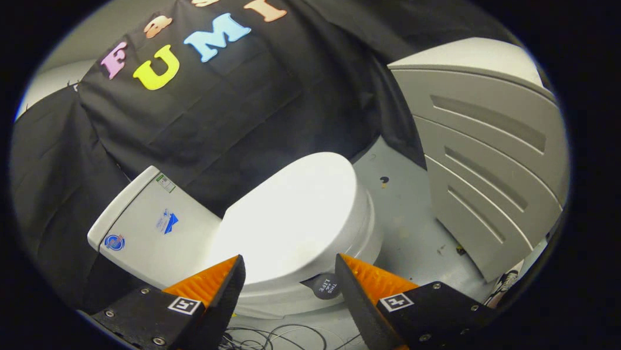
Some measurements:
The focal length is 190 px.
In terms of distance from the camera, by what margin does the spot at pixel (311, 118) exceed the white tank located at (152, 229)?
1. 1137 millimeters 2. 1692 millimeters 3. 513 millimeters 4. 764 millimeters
4
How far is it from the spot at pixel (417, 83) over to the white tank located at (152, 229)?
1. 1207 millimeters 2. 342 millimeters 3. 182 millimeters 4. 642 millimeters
4
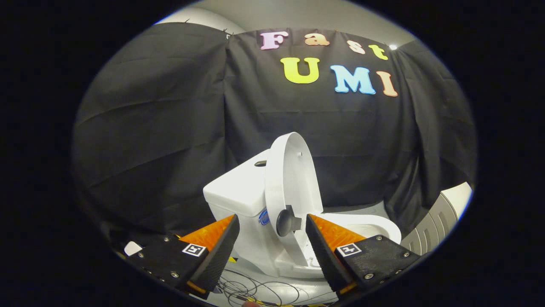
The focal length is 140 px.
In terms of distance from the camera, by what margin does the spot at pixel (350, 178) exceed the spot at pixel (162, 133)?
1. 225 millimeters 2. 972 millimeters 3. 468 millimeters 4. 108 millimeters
3
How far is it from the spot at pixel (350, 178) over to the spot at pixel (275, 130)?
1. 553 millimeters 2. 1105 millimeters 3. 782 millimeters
3
